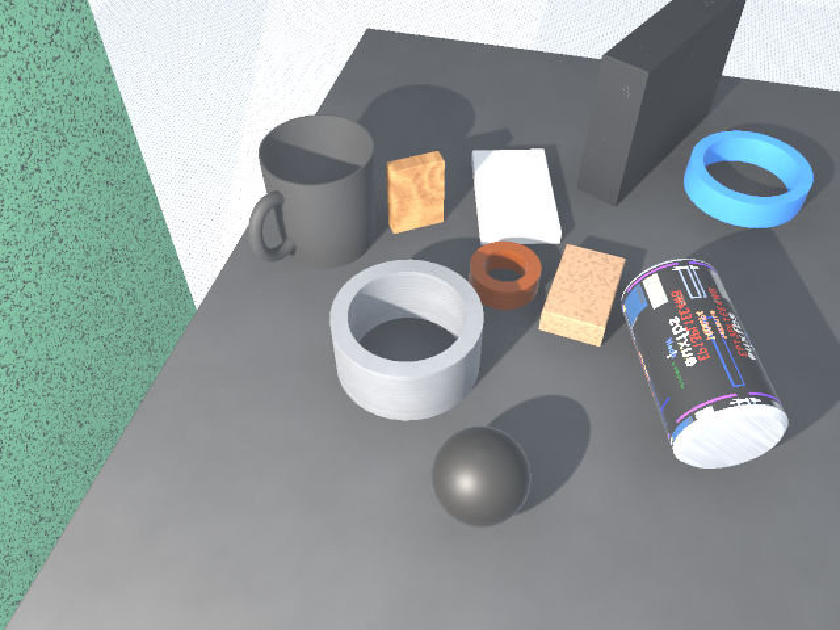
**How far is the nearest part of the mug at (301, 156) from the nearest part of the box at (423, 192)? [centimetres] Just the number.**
1

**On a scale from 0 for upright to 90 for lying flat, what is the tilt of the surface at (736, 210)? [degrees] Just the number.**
0

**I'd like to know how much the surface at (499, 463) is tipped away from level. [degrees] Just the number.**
23

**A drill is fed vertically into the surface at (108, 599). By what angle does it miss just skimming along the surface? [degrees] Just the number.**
90

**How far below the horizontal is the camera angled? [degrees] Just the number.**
50

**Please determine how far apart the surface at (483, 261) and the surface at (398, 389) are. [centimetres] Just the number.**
14

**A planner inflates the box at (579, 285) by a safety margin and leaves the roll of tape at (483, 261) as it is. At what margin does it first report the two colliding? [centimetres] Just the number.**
1

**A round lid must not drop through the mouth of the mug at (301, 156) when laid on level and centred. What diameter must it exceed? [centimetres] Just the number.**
8

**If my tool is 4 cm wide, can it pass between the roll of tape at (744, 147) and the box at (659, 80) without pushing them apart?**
No.

